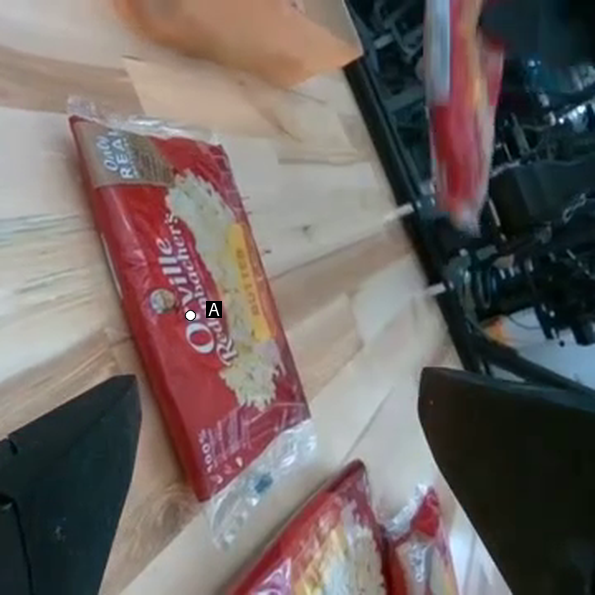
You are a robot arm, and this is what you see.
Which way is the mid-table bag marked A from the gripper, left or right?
left
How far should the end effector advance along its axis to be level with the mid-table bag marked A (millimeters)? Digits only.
129
